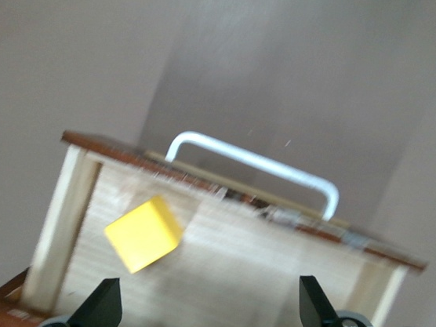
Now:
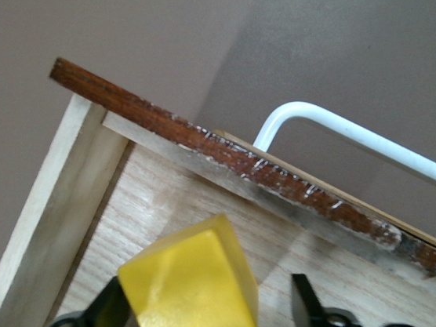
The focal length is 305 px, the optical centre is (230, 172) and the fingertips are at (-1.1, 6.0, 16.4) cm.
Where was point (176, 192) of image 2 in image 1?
[131, 186]
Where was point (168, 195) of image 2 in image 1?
[127, 188]
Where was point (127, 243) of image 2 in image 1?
[107, 218]
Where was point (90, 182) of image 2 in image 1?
[81, 186]
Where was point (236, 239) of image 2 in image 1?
[166, 208]
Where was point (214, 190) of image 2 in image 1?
[151, 183]
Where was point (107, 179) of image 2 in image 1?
[89, 183]
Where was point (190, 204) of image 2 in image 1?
[140, 191]
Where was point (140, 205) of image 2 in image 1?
[112, 195]
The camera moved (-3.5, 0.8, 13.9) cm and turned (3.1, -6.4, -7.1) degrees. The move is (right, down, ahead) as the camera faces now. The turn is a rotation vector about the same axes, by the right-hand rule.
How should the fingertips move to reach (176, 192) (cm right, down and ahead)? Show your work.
Match in image 1: (131, 186)
Lens distortion: small, but the shift is too small to rely on once the turn is undone
Depth: about 17.4 cm
Right of the camera = (x - centre x) * depth / focal length = (176 - 230) * 17.4 / 305 = -3.1 cm
Down from the camera = (y - centre y) * depth / focal length = (192 - 172) * 17.4 / 305 = 1.1 cm
Offset = (right, down, depth) - fingertips = (-3.1, 1.1, 17.4) - (-1.1, 6.0, 16.4) = (-2.0, -4.9, 1.0) cm
Between the fingers? no
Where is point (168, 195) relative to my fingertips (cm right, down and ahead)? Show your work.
Match in image 1: (127, 188)
Lens distortion: small
Corrected for the turn = (127, 188) rotated by (-3.1, 6.4, 7.1) degrees = (161, 193)
Shift in x = 161 - 168 = -7 px, too small to triangulate
Depth: about 17.4 cm
Right of the camera = (x - centre x) * depth / focal length = (168 - 230) * 17.4 / 305 = -3.5 cm
Down from the camera = (y - centre y) * depth / focal length = (195 - 172) * 17.4 / 305 = 1.3 cm
Offset = (right, down, depth) - fingertips = (-3.5, 1.3, 17.4) - (-1.1, 6.0, 16.4) = (-2.4, -4.7, 1.0) cm
Between the fingers? no
